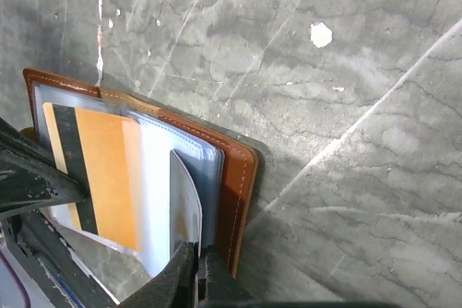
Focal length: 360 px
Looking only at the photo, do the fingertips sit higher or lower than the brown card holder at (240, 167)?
lower
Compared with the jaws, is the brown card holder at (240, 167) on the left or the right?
right
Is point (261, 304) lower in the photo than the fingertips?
yes
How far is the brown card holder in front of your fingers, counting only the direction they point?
0.022m
